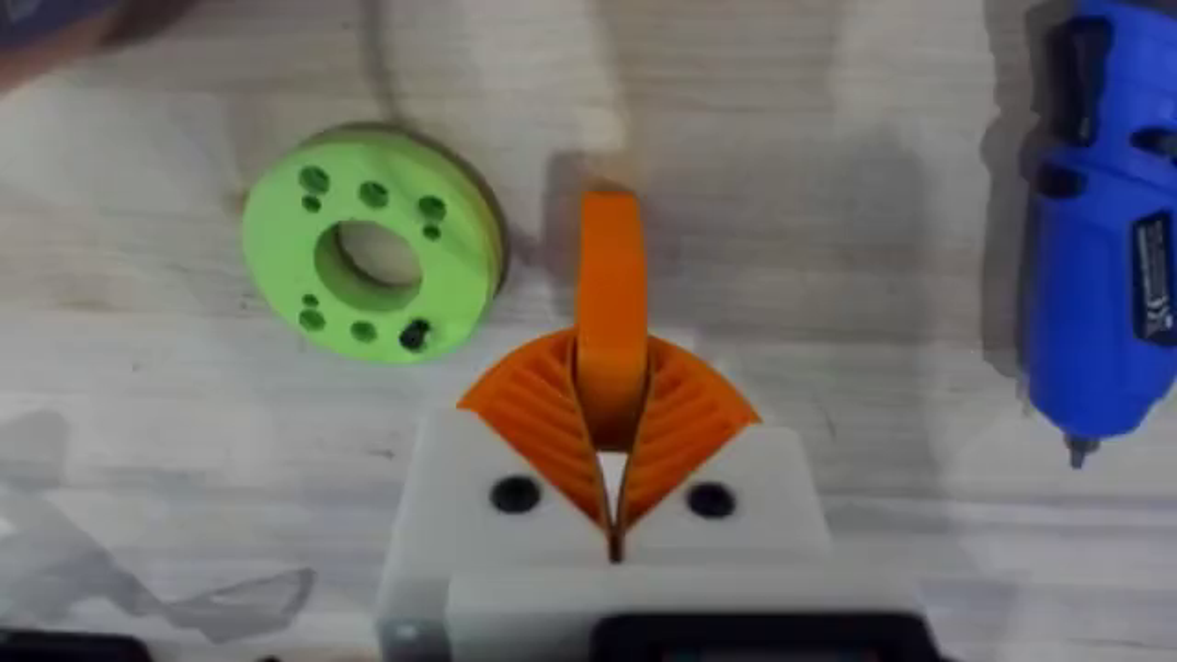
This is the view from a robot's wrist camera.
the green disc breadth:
84 mm
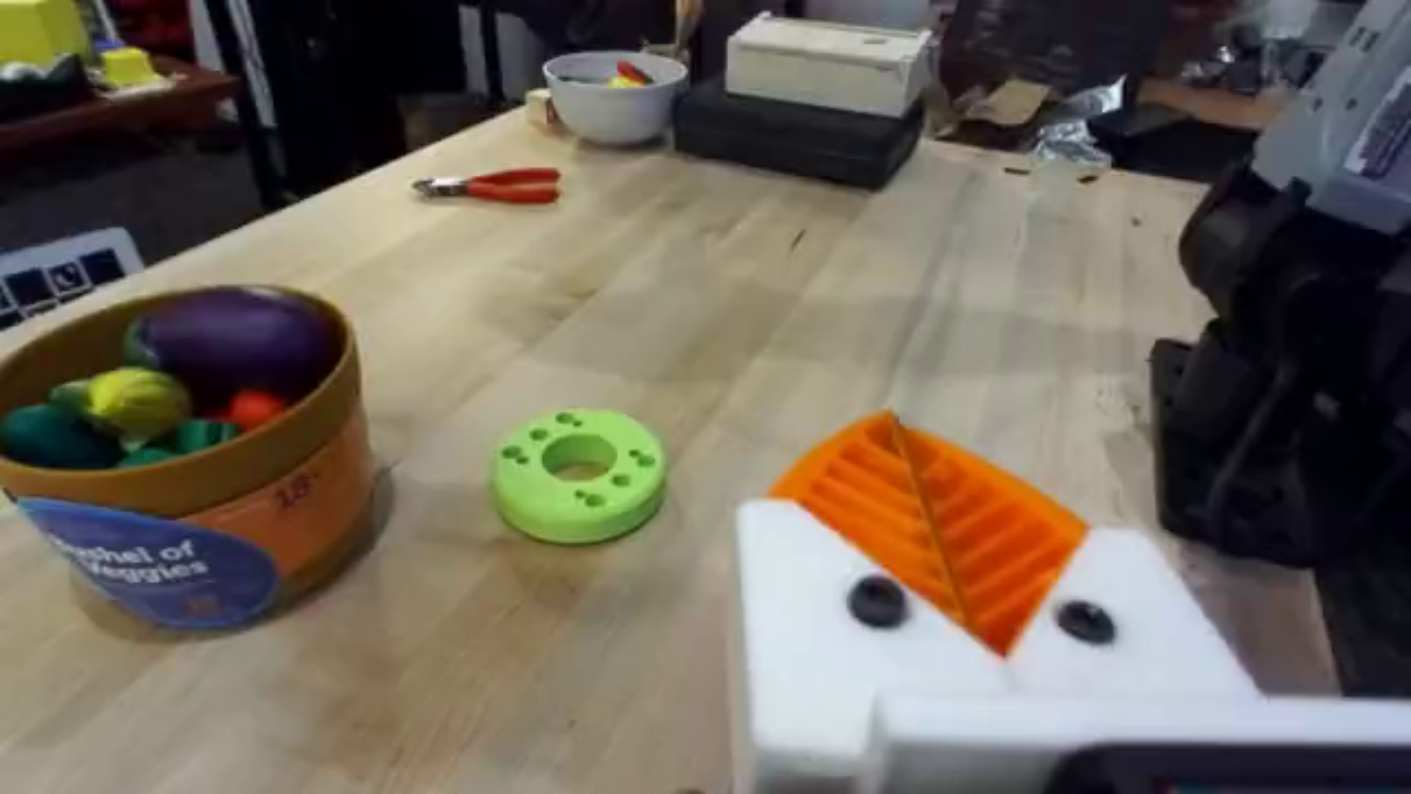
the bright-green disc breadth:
85 mm
